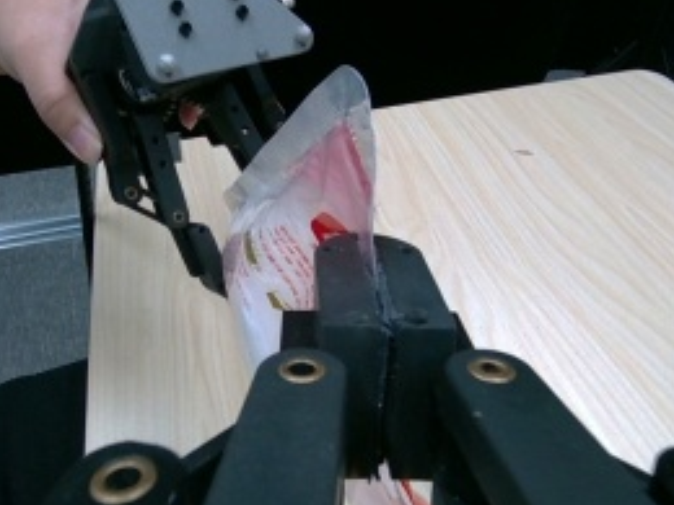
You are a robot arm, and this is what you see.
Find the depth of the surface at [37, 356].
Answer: 42.6 in
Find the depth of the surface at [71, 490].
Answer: 2.2 in
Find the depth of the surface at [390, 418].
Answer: 3.3 in
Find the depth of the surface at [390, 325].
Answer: 3.3 in
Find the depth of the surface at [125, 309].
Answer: 15.1 in
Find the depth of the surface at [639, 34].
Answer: 54.9 in
